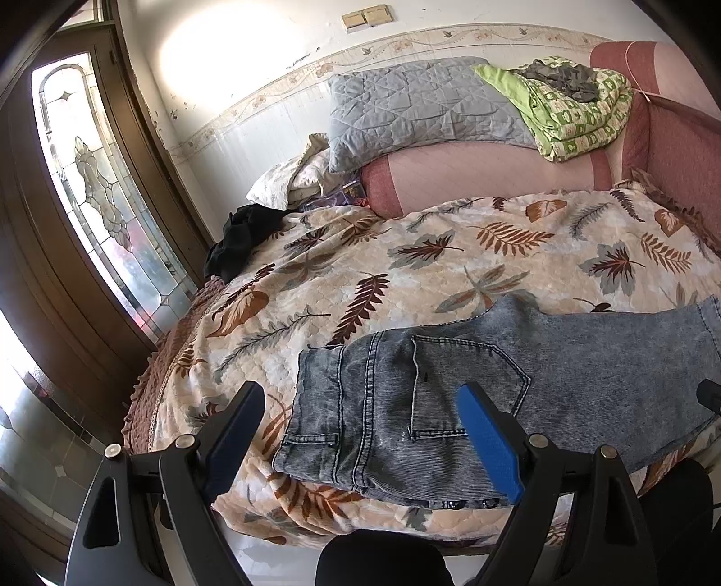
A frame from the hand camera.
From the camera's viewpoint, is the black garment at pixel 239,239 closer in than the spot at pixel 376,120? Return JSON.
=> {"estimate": false}
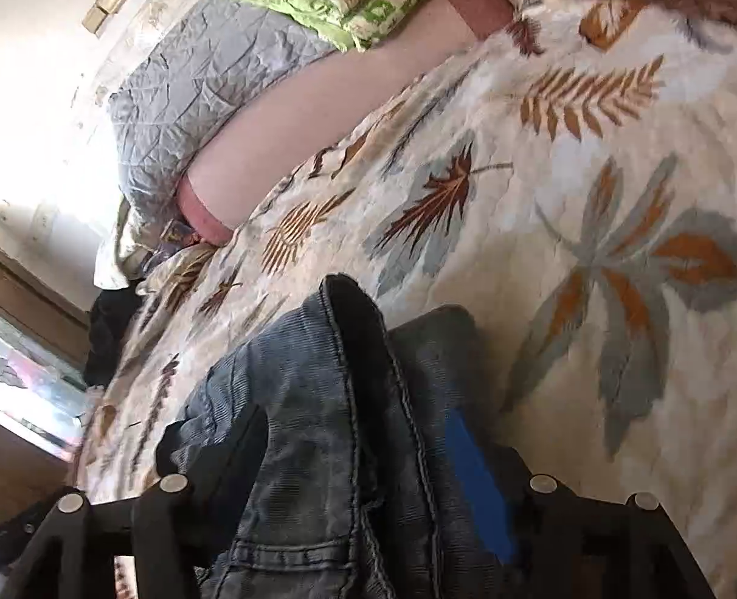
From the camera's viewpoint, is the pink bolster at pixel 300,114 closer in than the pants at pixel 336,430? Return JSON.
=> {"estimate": false}
